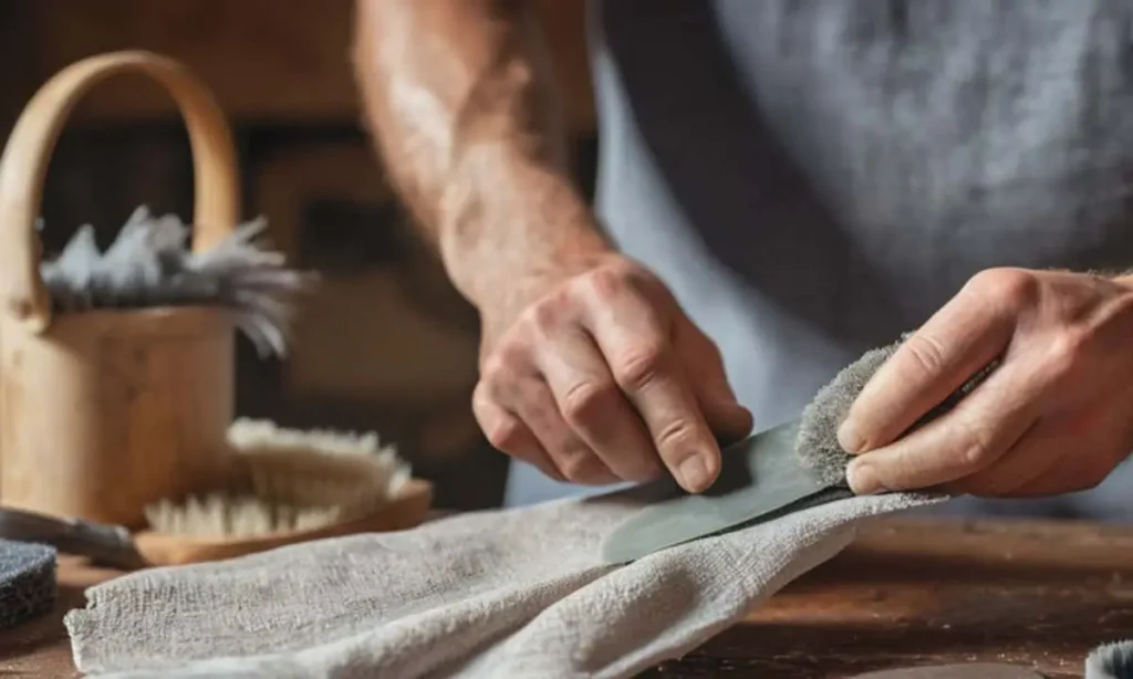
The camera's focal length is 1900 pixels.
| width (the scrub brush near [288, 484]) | 0.060 m. |
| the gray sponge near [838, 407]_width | 0.049 m. |
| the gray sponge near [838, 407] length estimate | 0.097 m. |
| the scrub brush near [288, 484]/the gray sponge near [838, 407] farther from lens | The scrub brush. |
